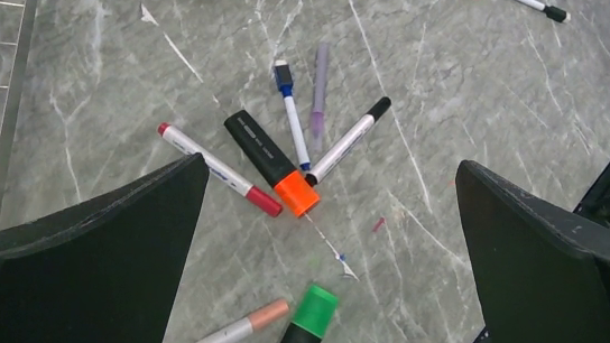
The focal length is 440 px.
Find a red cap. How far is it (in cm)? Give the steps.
Location: (262, 200)
Opposite edges: (249, 191), (280, 212)
Apparent size = √((280 - 249)² + (212 - 191)²) = 37 px
Physical size ≈ 3.1 cm
Distance = focal length × physical size / apparent size = 440 × 3.1 / 37 = 36.9 cm
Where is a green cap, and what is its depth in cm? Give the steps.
Location: (317, 308)
Opposite edges: (301, 302), (331, 319)
Apparent size = √((331 - 301)² + (319 - 302)²) = 34 px
Physical size ≈ 2.7 cm
Distance = focal length × physical size / apparent size = 440 × 2.7 / 34 = 34.9 cm
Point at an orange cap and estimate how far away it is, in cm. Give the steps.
Location: (295, 191)
Opposite edges: (284, 178), (310, 208)
Apparent size = √((310 - 284)² + (208 - 178)²) = 40 px
Physical size ≈ 3.3 cm
Distance = focal length × physical size / apparent size = 440 × 3.3 / 40 = 36.3 cm
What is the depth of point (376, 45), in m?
0.48
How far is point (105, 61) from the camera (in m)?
0.38
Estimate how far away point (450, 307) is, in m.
0.39
